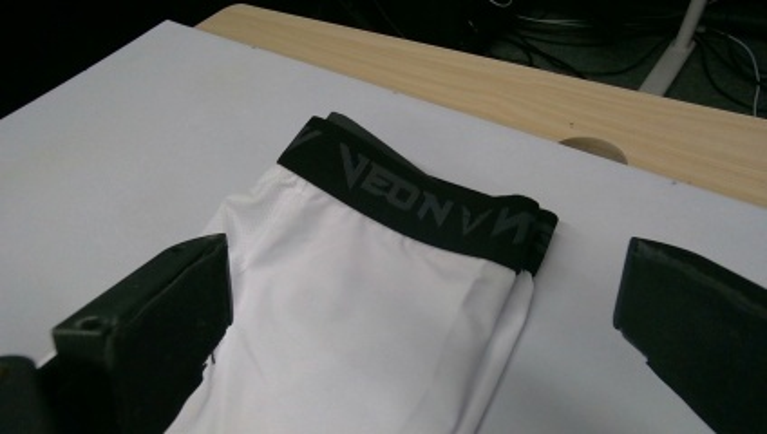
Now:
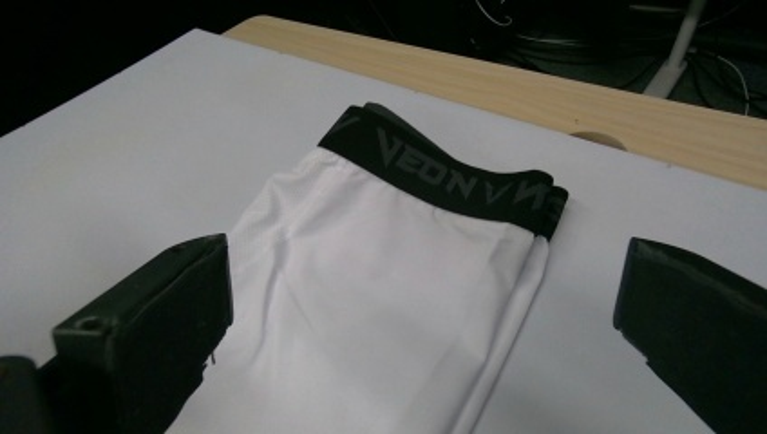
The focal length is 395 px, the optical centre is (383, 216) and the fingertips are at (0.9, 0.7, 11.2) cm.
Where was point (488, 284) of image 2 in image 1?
[461, 332]
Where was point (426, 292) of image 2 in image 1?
[392, 337]
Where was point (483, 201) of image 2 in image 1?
[459, 231]
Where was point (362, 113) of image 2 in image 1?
[324, 125]
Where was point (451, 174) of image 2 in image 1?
[423, 197]
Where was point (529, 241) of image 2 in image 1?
[509, 281]
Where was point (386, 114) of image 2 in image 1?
[350, 127]
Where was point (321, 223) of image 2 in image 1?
[278, 253]
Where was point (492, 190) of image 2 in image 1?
[470, 218]
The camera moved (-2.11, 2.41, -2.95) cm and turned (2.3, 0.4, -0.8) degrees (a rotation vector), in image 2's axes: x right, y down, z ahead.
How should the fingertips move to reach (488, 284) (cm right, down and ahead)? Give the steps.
Same point in image 1: (461, 332)
Lens distortion: small
With the camera's turn undone = (461, 332) rotated by (-2.3, -0.4, 0.8) degrees = (457, 350)
Parallax in y = 350 - 284 = 66 px
Pixels from centre = 350 - 216 = 134 px
Depth = (focal length * move down - pixels from centre * move ahead) / parallax = (395 * 2.41 - 134 * (-2.95)) / 66 = (951.95 - (-395.3)) / 66 = 1347.25 / 66 = 20.4 cm
Right of the camera = (x - centre x) * depth / focal length = (488 - 383) * 20.4 / 395 = 5.4 cm
Down from the camera = (y - centre y) * depth / focal length = (284 - 216) * 20.4 / 395 = 3.5 cm
From the fingertips = (right, down, depth) - fingertips = (5.4, 3.5, 20.4) - (0.9, 0.7, 11.2) = (4.5, 2.8, 9.2) cm
Is that point where the fingertips would close? no
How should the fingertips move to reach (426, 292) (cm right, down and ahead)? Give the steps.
Same point in image 1: (392, 337)
Lens distortion: small
With the camera's turn undone = (392, 337) rotated by (-2.3, -0.4, 0.8) degrees = (388, 355)
Parallax in y = 355 - 292 = 63 px
Pixels from centre = 355 - 216 = 139 px
Depth = (focal length * move down - pixels from centre * move ahead) / parallax = (395 * 2.41 - 139 * (-2.95)) / 63 = (951.95 - (-410.05)) / 63 = 1362 / 63 = 21.6 cm
Right of the camera = (x - centre x) * depth / focal length = (426 - 383) * 21.6 / 395 = 2.4 cm
Down from the camera = (y - centre y) * depth / focal length = (292 - 216) * 21.6 / 395 = 4.2 cm
From the fingertips = (right, down, depth) - fingertips = (2.4, 4.2, 21.6) - (0.9, 0.7, 11.2) = (1.5, 3.5, 10.4) cm
Is that point where the fingertips would close? no
